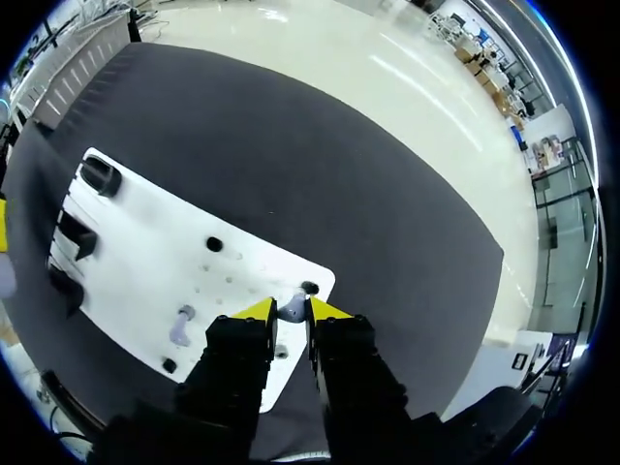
Which of these is closer to the viewer: the spot at pixel x=244, y=307 or the spot at pixel x=427, y=337? Use a full sentence.
Answer:
Of the spot at pixel x=244, y=307 and the spot at pixel x=427, y=337, the lower depth value goes to the spot at pixel x=244, y=307.
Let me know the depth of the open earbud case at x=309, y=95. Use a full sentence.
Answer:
I can't tell, because I don't see any open earbud case.
